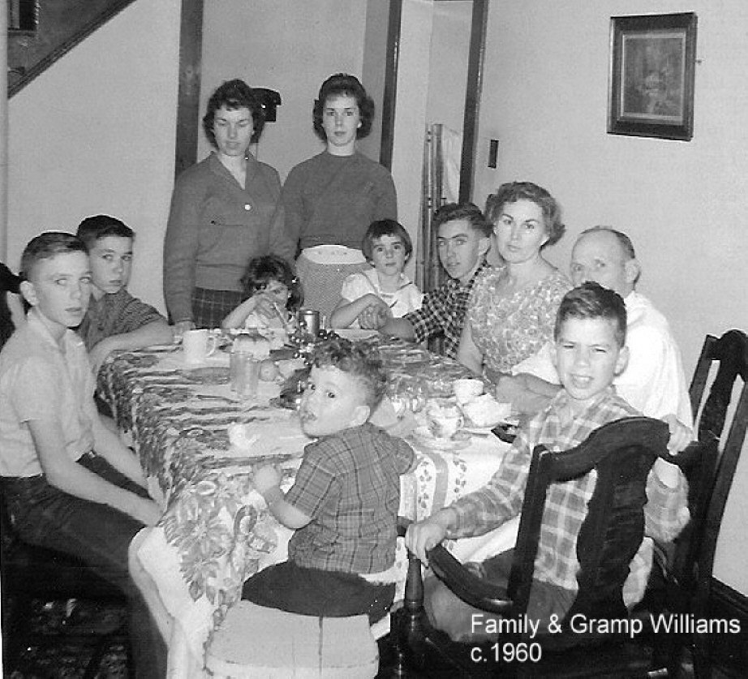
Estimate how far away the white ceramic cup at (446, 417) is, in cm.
251.0
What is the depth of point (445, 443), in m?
2.479
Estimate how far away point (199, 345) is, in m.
3.113
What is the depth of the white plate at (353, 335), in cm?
362.7
